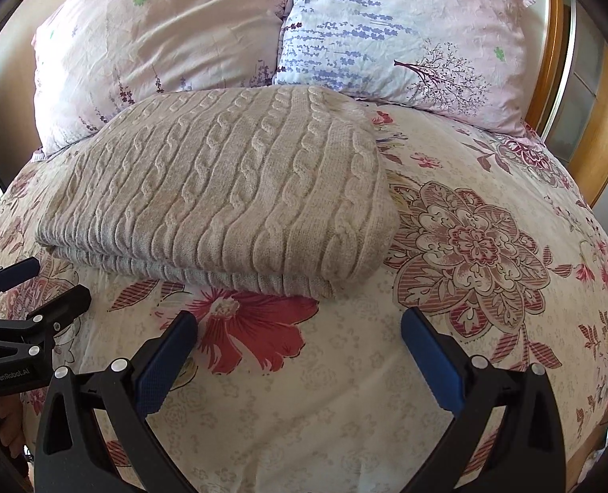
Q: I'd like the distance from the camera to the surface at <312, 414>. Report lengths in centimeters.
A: 8.4cm.
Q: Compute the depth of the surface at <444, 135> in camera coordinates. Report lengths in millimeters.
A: 236mm.
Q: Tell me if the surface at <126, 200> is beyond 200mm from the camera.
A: No.
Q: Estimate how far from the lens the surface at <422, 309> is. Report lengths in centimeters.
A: 11.3cm.
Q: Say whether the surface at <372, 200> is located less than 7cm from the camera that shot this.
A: No.
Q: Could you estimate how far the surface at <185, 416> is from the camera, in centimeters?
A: 7.9cm.
